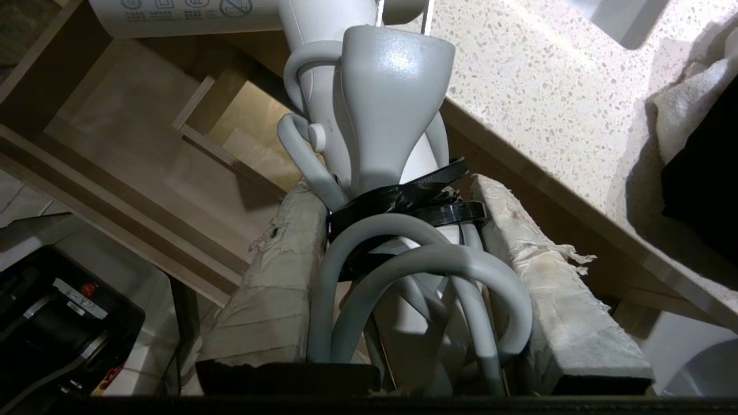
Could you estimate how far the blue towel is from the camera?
There isn't a blue towel in this view.
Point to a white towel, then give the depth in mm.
x=686, y=98, 286 mm
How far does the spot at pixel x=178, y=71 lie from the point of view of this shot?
782 mm
